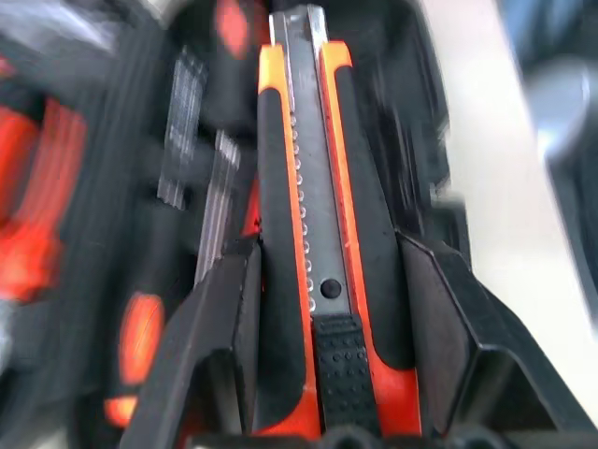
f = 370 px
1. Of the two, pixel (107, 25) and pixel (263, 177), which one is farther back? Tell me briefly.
Of pixel (107, 25) and pixel (263, 177), the camera is farther from pixel (107, 25).
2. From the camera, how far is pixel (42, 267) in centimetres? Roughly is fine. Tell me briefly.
The range from the camera to pixel (42, 267) is 14 cm.
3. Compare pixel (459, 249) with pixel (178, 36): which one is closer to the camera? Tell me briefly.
Comparing how far pixel (459, 249) and pixel (178, 36) are from the camera, the nearer is pixel (459, 249).
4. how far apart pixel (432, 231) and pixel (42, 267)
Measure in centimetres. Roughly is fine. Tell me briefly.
A string stretched from pixel (432, 231) to pixel (42, 267) would measure 15 cm.
